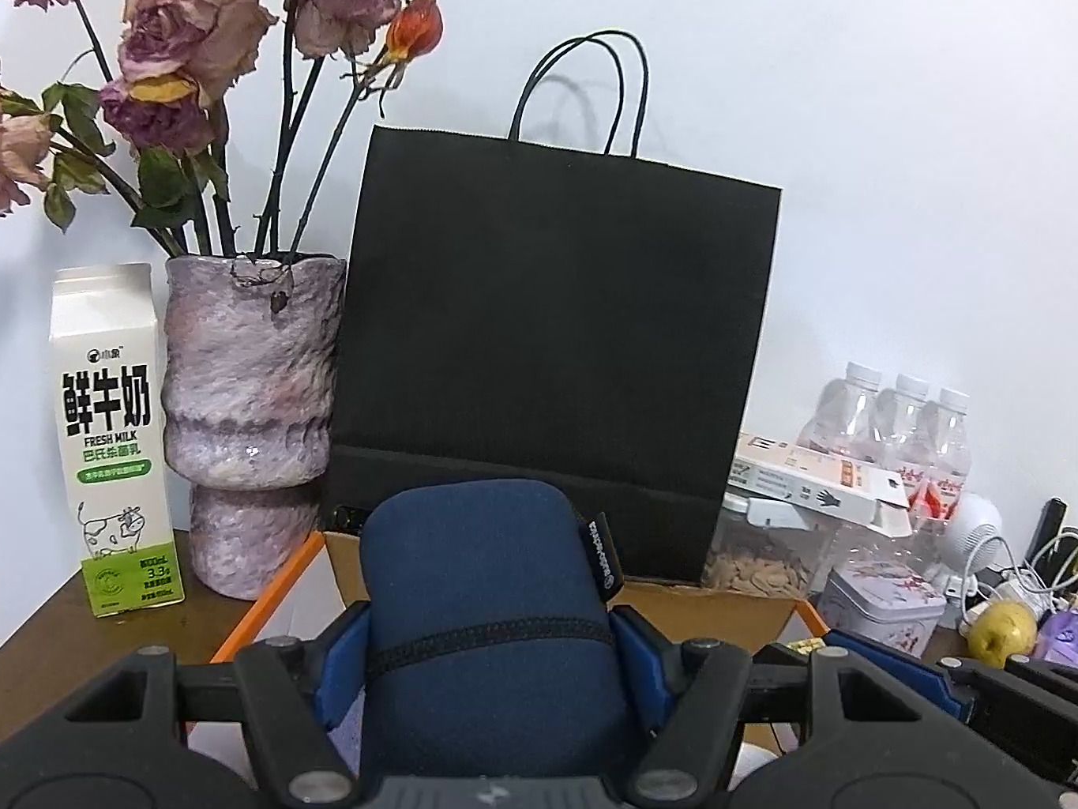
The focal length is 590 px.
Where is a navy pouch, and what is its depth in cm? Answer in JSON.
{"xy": [486, 576], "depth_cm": 14.1}
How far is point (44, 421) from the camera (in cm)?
46.7
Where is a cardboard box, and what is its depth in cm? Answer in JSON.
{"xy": [719, 603], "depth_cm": 35.7}
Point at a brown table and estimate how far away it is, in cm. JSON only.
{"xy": [24, 655], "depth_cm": 28.2}
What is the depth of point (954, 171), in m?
0.375
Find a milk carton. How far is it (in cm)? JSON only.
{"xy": [115, 449], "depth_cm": 31.5}
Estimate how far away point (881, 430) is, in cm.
45.2
